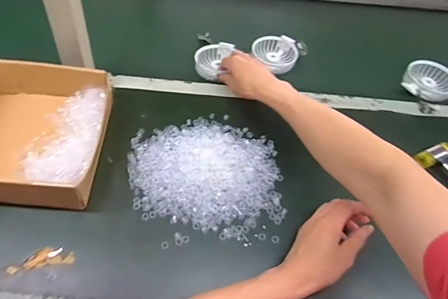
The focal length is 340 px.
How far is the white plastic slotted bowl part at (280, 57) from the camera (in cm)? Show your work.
Endpoints: (250, 50), (304, 50)
Actual span ≈ 11.1 cm
Span in pixels = 304 − 250 = 54 px
Distance = focal length × actual span ÷ span in pixels = 340 × 11.1 ÷ 54 = 69.9 cm
